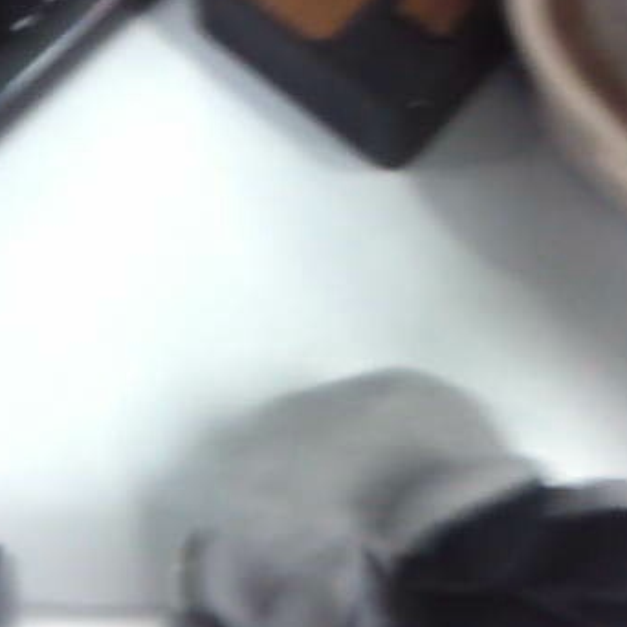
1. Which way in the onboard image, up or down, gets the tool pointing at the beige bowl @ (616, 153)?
up
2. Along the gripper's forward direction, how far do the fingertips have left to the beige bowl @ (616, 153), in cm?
8.2
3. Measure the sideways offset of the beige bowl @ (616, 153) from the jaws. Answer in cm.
7.6 right
